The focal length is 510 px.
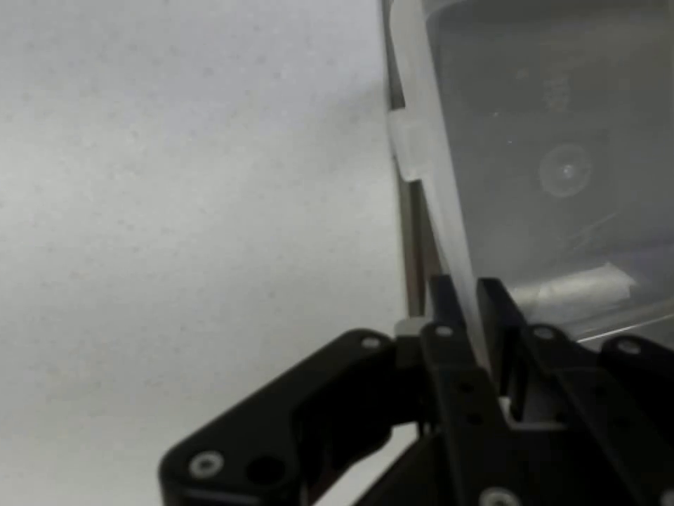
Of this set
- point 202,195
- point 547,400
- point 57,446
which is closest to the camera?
point 547,400

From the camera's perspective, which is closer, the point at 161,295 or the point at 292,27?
the point at 292,27

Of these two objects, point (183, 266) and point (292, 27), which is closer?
point (292, 27)

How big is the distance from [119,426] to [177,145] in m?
0.181

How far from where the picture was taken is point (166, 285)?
0.291m

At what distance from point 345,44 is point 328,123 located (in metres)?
0.037

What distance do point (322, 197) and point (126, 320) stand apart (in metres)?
0.132

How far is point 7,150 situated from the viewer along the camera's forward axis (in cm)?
26.3

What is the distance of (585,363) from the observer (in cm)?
10.8

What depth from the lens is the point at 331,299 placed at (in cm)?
29.4

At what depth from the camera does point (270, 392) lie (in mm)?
103

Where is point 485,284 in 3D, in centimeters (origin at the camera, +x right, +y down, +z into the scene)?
(4.7, 1.0, 15.9)

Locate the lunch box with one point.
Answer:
(553,106)

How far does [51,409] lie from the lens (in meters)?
0.322

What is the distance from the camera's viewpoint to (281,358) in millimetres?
309

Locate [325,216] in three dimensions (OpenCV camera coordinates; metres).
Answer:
(-0.006, -0.019, 0.275)

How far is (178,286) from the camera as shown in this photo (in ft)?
0.955
